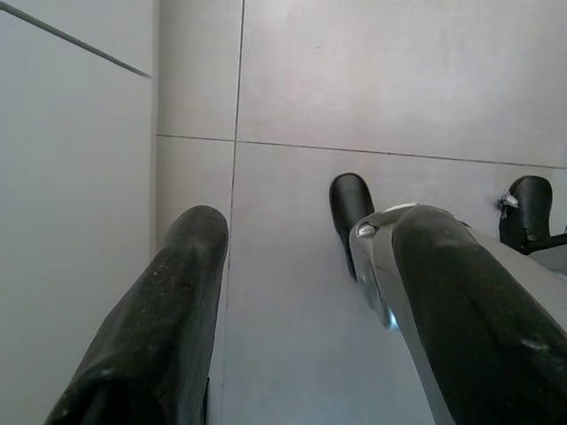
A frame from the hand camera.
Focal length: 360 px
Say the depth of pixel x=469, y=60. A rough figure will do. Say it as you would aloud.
twenty-three inches
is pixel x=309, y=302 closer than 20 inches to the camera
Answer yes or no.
no
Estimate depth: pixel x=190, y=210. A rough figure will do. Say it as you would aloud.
four inches
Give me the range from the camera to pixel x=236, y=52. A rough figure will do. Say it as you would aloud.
twenty-four inches
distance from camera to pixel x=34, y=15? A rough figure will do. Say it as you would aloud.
twelve inches
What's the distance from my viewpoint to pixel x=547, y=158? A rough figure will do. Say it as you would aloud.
twenty-four inches
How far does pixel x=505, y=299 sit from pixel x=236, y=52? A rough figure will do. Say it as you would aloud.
twenty-five inches
